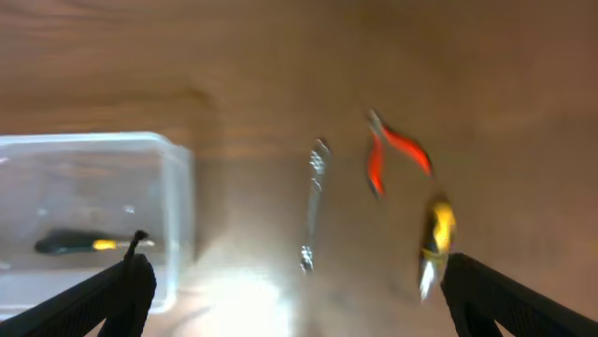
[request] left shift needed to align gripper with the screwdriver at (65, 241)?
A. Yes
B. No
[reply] A. Yes
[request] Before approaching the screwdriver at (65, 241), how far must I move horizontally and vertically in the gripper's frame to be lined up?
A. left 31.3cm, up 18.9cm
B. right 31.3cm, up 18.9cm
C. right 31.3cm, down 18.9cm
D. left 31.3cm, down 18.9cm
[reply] D. left 31.3cm, down 18.9cm
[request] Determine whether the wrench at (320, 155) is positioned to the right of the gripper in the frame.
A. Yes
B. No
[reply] A. Yes
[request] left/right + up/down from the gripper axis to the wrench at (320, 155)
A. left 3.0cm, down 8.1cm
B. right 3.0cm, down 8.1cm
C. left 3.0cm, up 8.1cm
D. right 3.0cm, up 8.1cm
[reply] B. right 3.0cm, down 8.1cm
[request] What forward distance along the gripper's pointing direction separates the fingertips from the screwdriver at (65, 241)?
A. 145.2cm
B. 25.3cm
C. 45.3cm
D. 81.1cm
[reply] B. 25.3cm
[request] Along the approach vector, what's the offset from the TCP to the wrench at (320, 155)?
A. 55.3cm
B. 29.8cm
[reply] B. 29.8cm
